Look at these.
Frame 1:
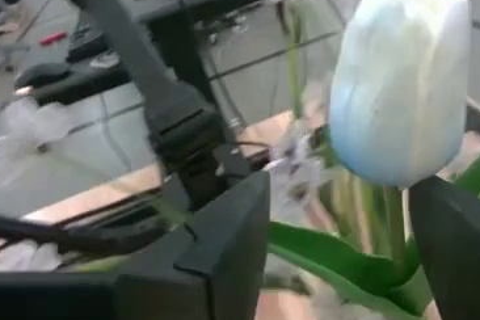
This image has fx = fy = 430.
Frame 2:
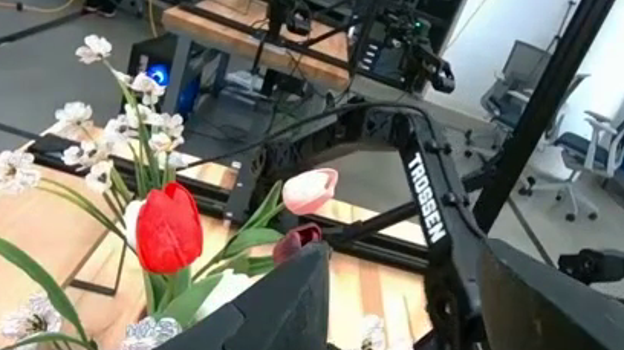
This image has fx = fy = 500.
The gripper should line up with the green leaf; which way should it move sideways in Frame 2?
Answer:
Left
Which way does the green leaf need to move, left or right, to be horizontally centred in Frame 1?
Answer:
Left
